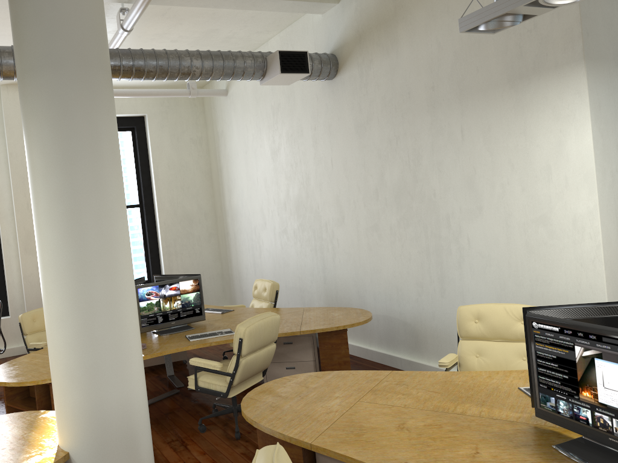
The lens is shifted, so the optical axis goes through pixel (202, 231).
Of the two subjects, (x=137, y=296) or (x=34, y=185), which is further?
(x=137, y=296)

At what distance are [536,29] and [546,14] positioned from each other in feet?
0.40

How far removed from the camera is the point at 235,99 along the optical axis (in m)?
9.06

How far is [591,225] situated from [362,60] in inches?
119

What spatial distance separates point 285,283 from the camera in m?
8.20

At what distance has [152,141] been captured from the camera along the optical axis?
9.88 meters

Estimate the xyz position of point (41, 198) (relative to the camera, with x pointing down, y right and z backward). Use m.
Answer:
(-0.18, -0.85, -2.83)

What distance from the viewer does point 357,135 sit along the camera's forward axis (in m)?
6.31

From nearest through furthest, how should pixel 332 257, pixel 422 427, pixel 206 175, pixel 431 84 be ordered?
pixel 422 427
pixel 431 84
pixel 332 257
pixel 206 175

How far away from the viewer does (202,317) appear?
5.95 meters

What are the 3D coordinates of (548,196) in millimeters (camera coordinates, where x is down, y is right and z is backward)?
(-282, 2768, -4272)

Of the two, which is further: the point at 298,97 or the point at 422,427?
the point at 298,97

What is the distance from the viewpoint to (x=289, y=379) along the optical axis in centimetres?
370

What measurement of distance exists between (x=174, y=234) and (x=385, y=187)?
481cm

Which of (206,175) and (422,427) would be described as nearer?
(422,427)

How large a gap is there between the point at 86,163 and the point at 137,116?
24.3 feet

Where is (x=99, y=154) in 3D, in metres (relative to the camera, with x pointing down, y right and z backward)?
(-0.41, -0.54, -2.85)

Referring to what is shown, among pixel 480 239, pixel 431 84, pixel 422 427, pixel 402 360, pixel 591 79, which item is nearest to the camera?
pixel 422 427

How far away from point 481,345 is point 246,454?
6.59 feet

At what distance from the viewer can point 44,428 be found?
3261mm

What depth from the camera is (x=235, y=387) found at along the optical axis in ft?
15.2

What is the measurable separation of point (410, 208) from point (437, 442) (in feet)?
11.6

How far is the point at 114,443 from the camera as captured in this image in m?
2.83
